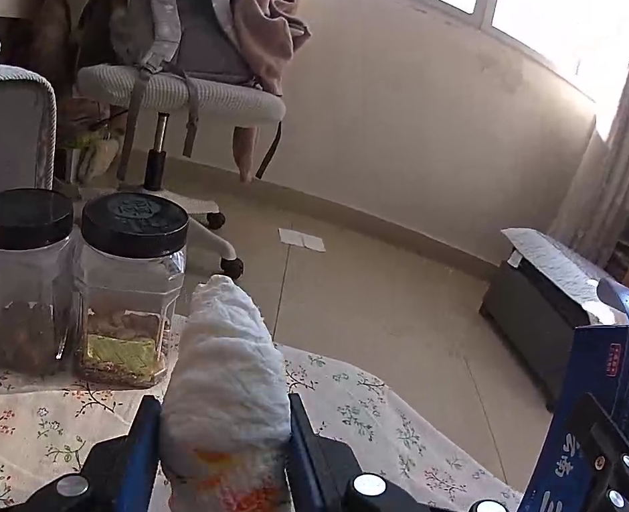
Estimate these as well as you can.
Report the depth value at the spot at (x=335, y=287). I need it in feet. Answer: 4.2
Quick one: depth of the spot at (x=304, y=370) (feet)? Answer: 1.5
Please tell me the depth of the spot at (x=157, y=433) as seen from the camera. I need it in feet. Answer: 0.3
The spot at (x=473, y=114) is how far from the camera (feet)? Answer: 5.3
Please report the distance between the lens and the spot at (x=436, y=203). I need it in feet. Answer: 5.9
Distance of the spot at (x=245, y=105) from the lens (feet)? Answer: 2.8
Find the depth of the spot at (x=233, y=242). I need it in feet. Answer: 4.3
